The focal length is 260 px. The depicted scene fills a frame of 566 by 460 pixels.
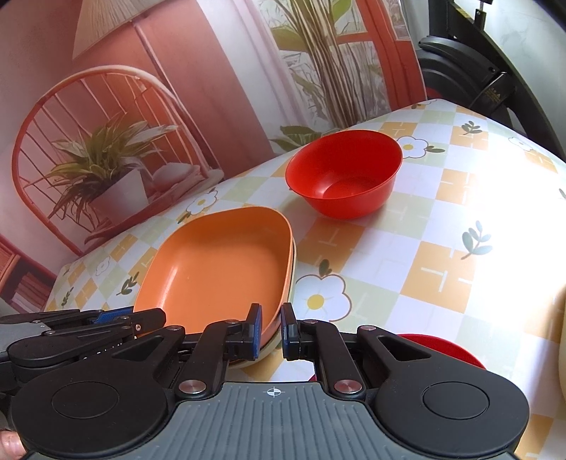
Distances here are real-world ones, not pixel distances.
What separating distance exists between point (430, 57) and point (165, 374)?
2.538 ft

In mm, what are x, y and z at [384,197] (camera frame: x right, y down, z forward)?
(103, -44, 221)

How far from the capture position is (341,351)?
7.4 cm

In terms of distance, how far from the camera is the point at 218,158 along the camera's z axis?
1.693 feet

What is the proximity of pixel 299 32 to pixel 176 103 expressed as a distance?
26.7 centimetres

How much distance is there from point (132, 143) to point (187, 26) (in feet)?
0.809

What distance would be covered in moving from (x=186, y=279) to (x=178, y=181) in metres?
0.355

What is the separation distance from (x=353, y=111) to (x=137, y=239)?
1.633 ft

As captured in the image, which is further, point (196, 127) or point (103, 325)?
point (196, 127)

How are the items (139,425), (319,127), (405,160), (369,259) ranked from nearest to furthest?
1. (139,425)
2. (369,259)
3. (405,160)
4. (319,127)

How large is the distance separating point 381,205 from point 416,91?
0.452 meters

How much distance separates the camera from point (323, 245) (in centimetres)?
25.0

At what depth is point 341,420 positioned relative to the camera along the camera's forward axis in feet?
0.148

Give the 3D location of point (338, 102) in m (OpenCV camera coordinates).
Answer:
(0.141, -0.299, 0.477)

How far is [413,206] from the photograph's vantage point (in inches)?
9.22

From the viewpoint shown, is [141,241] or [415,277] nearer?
[415,277]

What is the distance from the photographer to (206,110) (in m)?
0.439

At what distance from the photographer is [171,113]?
1.379 ft

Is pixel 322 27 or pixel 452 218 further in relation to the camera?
pixel 322 27

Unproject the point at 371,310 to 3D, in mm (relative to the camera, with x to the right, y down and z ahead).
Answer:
(78, 49, 191)

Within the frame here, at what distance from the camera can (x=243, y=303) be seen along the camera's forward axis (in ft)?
0.628

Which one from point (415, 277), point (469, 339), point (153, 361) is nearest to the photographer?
point (153, 361)

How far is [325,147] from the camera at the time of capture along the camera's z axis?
28.1 cm
